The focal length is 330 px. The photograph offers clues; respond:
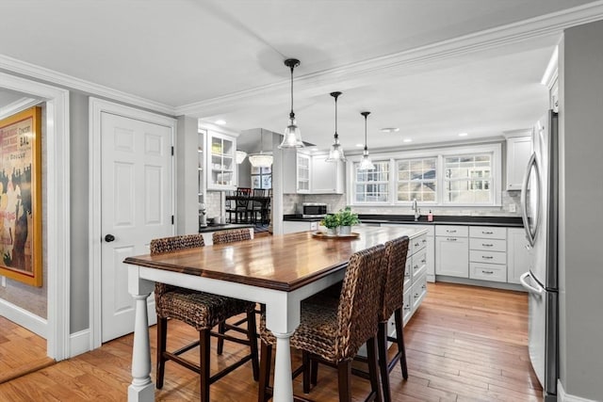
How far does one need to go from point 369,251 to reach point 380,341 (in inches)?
31.7

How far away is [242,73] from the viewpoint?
2.63 m

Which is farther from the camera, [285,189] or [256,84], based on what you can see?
[285,189]

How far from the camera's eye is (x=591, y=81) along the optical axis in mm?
1777

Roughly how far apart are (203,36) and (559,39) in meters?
2.09

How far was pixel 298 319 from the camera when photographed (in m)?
1.44

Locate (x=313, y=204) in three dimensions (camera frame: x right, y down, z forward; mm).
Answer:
(223, 71, 6266)

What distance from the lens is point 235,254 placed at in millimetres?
2041

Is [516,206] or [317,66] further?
[516,206]

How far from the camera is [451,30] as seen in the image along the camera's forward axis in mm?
2008

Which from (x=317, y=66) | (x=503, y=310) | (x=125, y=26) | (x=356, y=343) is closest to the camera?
(x=356, y=343)

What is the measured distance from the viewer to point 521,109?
12.1ft

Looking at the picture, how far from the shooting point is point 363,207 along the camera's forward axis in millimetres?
6422

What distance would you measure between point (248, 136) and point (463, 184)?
16.2 ft

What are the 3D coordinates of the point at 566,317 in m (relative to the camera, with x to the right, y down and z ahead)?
(1.46, 0.64, 1.83)

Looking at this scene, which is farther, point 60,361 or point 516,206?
point 516,206

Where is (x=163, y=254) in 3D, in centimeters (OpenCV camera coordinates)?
(-86, 33, 206)

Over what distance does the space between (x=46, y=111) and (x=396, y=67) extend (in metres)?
2.82

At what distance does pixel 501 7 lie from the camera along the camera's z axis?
1.76 m

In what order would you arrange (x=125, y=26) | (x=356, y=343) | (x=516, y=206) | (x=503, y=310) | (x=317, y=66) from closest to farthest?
(x=356, y=343), (x=125, y=26), (x=317, y=66), (x=503, y=310), (x=516, y=206)

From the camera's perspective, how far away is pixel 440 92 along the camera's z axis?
311 cm

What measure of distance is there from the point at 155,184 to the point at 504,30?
10.3ft

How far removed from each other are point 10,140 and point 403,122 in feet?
14.1
